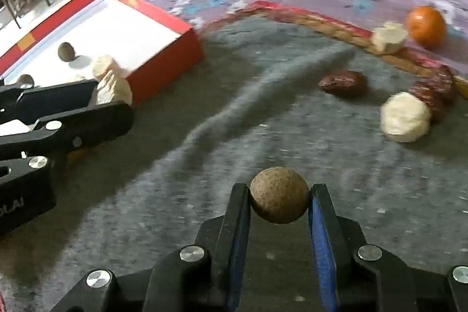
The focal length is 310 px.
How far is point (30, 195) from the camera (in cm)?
7.6
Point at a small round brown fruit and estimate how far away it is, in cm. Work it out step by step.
Pixel: (279, 195)
Endpoints: (257, 173), (301, 216)
Apparent span = sqrt((301 - 257)^2 + (216 - 173)^2) = 62 px
True span ≈ 2.3 cm
Distance = focal length * true span / apparent span = 310 * 2.3 / 62 = 11.5 cm
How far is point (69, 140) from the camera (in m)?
0.112
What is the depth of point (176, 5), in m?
0.327
